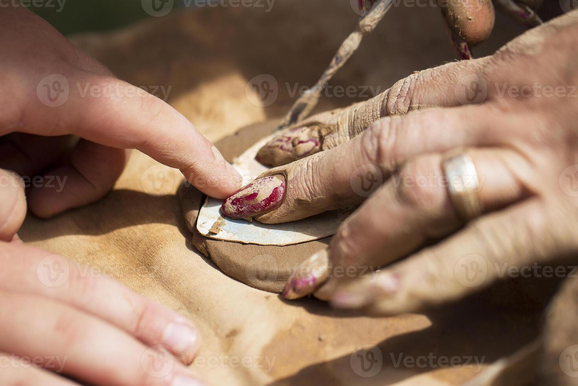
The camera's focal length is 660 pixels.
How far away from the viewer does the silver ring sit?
Roughly 17.0 centimeters from the viewpoint.
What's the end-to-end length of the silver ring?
Probably 1.8 centimeters.
